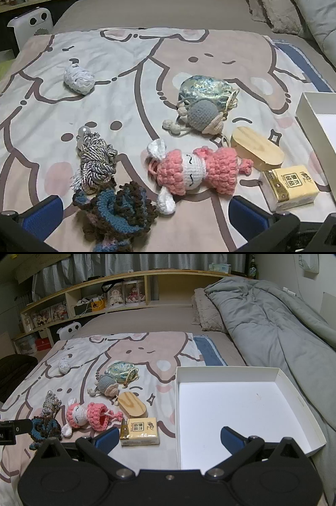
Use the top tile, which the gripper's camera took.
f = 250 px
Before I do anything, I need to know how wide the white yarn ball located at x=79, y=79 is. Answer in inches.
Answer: 1.9 in
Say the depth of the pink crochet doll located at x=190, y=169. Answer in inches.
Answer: 11.4 in
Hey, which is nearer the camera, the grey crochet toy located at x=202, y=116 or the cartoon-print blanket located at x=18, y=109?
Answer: the grey crochet toy
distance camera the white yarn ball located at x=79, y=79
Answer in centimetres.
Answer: 45.1 cm
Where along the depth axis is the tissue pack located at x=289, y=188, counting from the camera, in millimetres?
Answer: 278 mm
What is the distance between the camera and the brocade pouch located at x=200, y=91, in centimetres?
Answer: 42.8 cm
